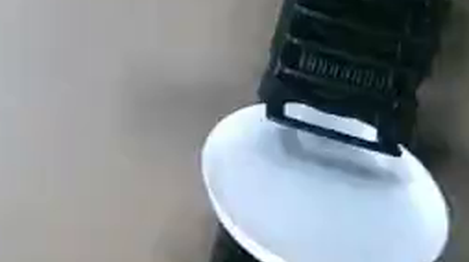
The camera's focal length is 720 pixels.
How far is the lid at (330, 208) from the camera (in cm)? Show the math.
Physical size ≈ 17.5 cm
Edge pixels: (204, 170), (446, 243)
Size in pixels = √((446 − 204)² + (243 − 170)²) = 253 px
Depth = focal length × physical size / size in pixels = 720 × 17.5 / 253 = 49.8 cm
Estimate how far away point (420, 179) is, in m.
0.552
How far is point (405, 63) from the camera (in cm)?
55.7
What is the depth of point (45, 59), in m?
0.645
